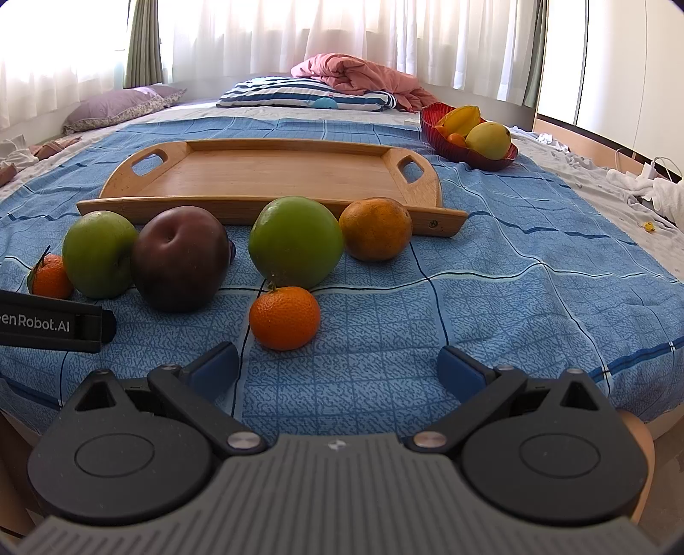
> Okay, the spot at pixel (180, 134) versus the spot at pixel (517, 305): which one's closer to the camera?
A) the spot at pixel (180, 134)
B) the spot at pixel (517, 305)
B)
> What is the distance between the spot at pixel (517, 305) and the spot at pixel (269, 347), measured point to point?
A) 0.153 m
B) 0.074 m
A)
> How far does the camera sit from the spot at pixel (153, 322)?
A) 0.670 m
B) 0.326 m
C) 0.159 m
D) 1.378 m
C)
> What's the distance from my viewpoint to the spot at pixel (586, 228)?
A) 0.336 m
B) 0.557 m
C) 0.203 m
A)
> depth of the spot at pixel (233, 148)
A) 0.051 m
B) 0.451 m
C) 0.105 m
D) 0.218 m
B)
